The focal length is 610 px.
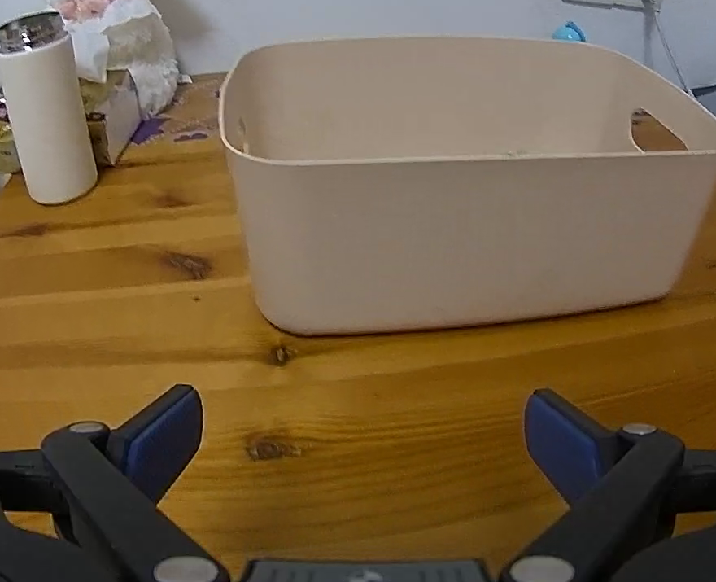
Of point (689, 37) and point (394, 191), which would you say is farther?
point (689, 37)

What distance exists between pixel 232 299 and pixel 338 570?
0.328 meters

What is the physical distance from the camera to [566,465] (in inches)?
4.75

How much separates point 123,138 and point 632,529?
57.1cm

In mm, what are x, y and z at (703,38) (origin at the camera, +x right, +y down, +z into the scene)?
(555, -396, 797)

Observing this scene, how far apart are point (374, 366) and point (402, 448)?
5.7cm

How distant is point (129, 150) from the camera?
550 millimetres

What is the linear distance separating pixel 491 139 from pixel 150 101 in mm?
358

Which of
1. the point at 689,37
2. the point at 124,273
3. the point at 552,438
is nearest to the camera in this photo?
the point at 552,438

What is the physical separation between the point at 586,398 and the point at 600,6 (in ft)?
2.188

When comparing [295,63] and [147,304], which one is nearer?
[147,304]

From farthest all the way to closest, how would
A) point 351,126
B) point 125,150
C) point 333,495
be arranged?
point 125,150 > point 351,126 > point 333,495

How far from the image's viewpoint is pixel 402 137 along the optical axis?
1.555 ft

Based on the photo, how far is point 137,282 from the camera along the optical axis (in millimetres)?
393

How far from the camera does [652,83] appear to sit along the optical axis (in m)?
0.392

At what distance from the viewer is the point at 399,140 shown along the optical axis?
1.558 ft

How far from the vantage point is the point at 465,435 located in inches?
11.70

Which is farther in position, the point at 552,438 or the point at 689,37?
the point at 689,37

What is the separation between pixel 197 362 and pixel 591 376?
0.735 ft

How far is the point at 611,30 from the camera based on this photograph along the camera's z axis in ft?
2.528

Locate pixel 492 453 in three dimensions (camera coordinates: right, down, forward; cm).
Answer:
(6.6, 8.1, 28.8)

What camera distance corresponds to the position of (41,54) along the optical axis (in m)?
0.391

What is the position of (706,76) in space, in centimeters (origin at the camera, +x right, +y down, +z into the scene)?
(58.1, -34.9, 84.3)
